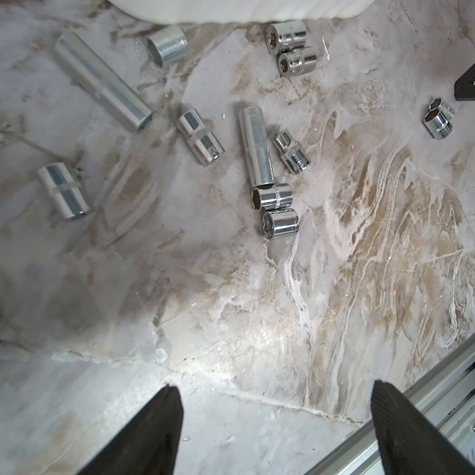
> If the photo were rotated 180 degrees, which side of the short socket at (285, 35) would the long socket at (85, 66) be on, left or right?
right
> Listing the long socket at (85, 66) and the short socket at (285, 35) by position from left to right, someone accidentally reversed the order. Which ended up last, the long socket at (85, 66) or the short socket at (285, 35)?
the long socket
